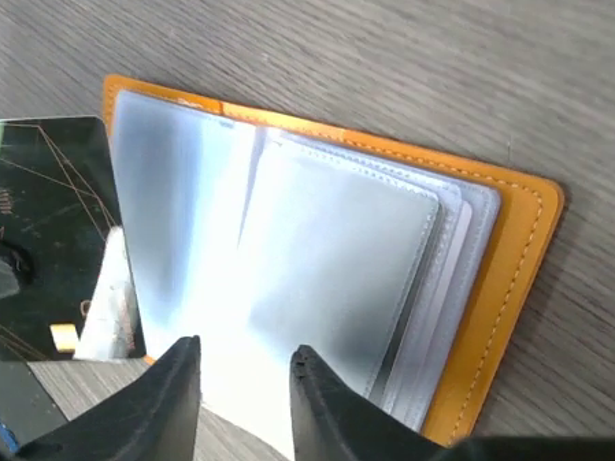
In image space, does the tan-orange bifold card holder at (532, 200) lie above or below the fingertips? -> above
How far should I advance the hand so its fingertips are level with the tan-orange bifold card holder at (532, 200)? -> approx. 10 mm
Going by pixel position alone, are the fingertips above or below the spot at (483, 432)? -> above
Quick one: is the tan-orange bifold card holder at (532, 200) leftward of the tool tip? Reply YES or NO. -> NO
